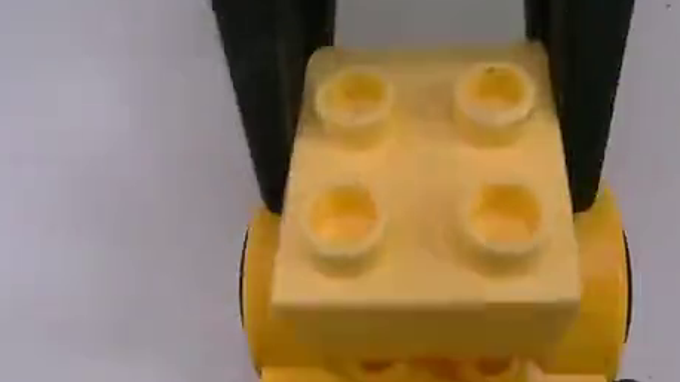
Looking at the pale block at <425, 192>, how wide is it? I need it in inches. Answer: The pale block at <425, 192>: about 1.3 inches.
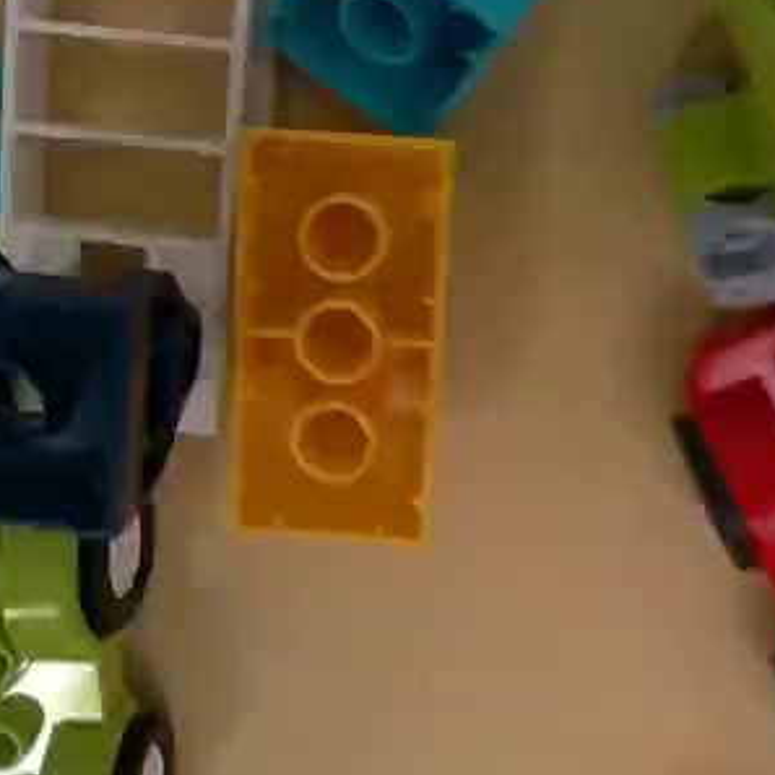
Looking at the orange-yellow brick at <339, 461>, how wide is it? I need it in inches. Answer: The orange-yellow brick at <339, 461>: about 1.3 inches.
